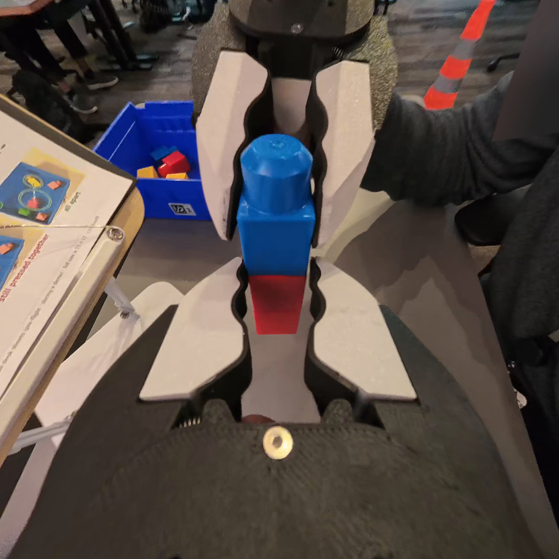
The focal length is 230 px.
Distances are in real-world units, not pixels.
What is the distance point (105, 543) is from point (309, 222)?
9.5 cm

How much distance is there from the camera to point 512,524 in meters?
0.042

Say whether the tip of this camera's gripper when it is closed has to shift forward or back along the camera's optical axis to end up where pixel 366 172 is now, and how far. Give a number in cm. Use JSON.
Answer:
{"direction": "forward", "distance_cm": 17.2}

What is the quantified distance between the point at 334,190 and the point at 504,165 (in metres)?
0.363

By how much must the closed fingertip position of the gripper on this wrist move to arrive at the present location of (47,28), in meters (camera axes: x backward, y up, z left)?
(-1.351, 1.586, 1.477)

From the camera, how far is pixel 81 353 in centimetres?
33.2

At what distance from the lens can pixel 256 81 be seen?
10.9 centimetres

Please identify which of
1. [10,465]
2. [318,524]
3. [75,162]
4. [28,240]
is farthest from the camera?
[10,465]

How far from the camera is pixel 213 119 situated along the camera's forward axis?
4.13 inches

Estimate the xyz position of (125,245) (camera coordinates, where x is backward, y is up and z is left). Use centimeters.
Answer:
(-22.4, 3.2, 14.7)

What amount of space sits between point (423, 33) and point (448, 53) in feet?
1.535

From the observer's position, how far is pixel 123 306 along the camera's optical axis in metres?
0.321

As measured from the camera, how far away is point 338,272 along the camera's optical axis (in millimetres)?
112

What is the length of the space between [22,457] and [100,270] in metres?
0.292

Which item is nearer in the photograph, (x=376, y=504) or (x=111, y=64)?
(x=376, y=504)

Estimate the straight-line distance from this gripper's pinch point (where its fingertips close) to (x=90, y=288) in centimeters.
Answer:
15.3

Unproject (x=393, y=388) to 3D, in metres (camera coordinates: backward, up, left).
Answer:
(-0.063, -0.029, -0.031)

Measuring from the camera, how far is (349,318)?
0.086 meters

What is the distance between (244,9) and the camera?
11.5 cm

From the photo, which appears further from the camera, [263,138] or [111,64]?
[111,64]

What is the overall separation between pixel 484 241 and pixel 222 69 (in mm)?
399

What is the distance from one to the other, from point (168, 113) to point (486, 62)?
9.794 ft

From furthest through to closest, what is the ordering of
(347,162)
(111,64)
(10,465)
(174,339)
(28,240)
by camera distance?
(111,64) → (10,465) → (28,240) → (347,162) → (174,339)

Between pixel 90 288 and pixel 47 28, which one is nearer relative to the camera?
pixel 90 288

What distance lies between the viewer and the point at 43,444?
0.287 metres

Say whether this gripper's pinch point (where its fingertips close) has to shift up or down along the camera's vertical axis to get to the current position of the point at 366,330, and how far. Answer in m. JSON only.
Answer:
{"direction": "down", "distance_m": 0.028}

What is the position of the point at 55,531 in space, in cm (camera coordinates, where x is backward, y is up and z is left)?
(-4.1, -4.4, 3.9)
